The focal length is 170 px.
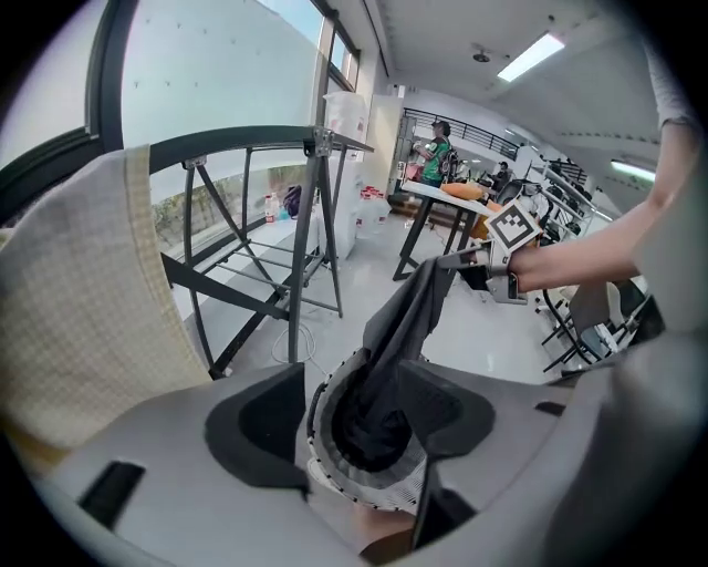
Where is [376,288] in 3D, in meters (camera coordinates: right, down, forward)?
(0.180, 0.037, 1.297)

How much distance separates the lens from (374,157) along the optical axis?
6.619ft

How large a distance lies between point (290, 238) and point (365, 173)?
183.9 cm

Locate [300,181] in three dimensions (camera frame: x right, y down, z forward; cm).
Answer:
(-54.4, -105.2, 151.0)

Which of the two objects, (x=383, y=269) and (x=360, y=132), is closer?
(x=360, y=132)

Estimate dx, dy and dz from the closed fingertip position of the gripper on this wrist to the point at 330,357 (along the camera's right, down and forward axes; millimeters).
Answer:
(-132, 334, 726)

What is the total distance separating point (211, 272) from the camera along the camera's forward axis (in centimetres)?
65.1

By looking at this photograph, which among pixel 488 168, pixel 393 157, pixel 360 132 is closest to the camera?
pixel 360 132

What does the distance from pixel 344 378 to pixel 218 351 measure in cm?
64.6

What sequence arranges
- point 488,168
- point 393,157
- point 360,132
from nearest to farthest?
point 360,132, point 393,157, point 488,168

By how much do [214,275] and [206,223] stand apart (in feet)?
1.31

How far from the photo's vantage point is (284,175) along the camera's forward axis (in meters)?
1.27

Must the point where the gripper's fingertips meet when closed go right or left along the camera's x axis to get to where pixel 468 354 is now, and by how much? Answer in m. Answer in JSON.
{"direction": "right", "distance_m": 0.747}

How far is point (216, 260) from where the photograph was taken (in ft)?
1.63

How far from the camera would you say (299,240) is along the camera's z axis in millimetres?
319

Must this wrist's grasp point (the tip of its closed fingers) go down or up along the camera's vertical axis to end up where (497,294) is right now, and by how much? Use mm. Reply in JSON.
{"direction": "up", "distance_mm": 36}

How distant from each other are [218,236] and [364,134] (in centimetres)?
226.9

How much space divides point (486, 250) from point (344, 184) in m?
1.16

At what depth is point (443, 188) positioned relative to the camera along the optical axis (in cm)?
105.7

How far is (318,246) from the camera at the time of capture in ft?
4.94

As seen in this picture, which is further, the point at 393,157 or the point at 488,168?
the point at 488,168

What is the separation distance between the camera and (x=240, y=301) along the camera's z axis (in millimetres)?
211

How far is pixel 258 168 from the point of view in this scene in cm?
95.6

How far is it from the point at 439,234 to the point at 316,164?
2.72 meters

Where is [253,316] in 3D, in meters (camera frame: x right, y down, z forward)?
(-0.568, 0.184, 0.862)

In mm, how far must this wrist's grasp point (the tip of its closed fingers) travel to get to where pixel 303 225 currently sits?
280

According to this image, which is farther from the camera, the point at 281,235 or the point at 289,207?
the point at 289,207
